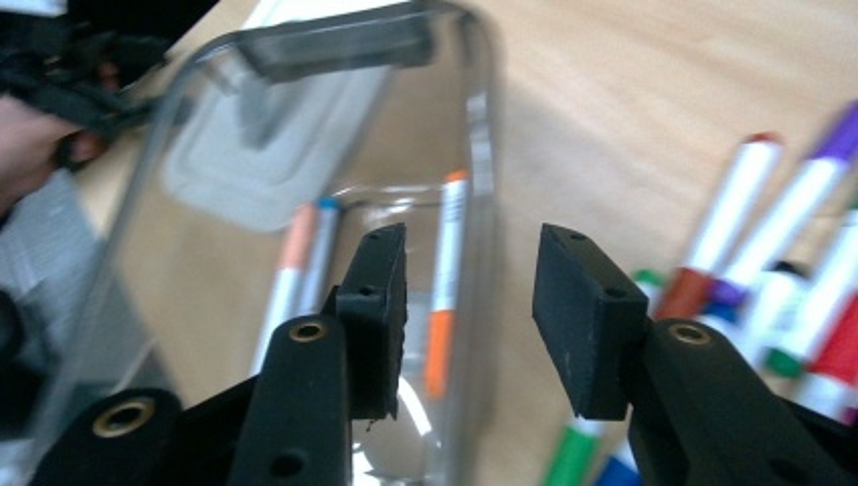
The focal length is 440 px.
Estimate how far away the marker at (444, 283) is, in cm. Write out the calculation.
Real size ≈ 13.6 cm
Opposite edges: (433, 397), (457, 170)
Size in pixels = √((457 − 433)² + (397 − 170)²) = 228 px
Distance = focal length × real size / size in pixels = 440 × 13.6 / 228 = 26.2 cm
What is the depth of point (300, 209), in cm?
28.9
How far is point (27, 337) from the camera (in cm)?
38.5
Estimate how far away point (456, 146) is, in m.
0.30
